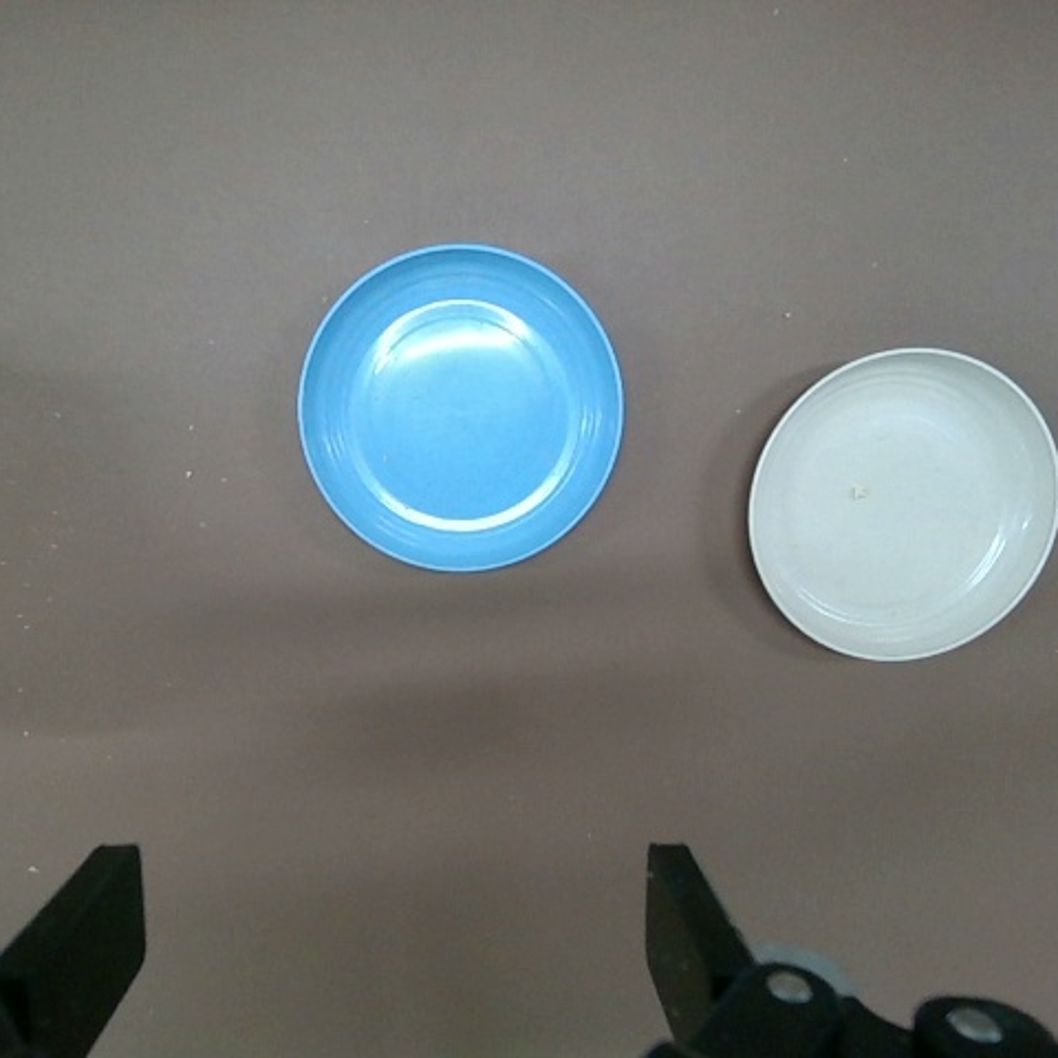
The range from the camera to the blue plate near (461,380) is 21.2 inches.
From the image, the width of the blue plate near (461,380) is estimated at 7.8 inches.
